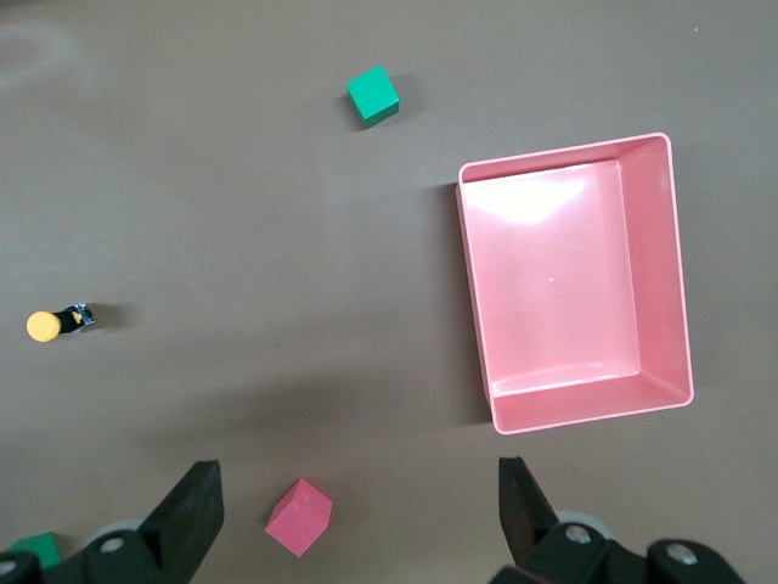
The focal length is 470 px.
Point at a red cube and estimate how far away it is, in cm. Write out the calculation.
Position in the image: (298, 516)
Opposite edges: (280, 500), (320, 535)
Apparent size = √((320 − 280)² + (535 − 500)²) = 53 px
Physical size ≈ 7.3 cm
Depth = focal length × physical size ÷ apparent size = 470 × 7.3 ÷ 53 = 64.7 cm
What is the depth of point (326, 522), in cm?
62.6
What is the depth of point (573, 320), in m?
0.647
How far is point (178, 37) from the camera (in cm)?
60.3
